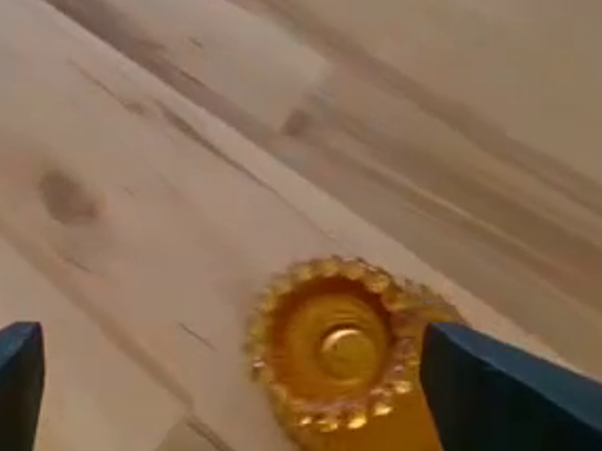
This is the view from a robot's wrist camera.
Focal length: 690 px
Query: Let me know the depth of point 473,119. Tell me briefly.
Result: About 25.8 cm.
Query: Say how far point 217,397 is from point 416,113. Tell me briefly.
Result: Straight line: 12.7 cm.
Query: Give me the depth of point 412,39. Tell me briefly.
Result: 27.2 cm, roughly.
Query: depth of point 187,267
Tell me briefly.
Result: About 26.4 cm from the camera.
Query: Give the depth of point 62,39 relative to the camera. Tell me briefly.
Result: About 30.8 cm.
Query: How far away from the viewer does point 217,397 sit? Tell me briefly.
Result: About 24.7 cm.
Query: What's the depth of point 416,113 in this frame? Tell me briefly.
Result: Maybe 26.3 cm.
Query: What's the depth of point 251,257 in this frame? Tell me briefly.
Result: Depth: 26.0 cm.
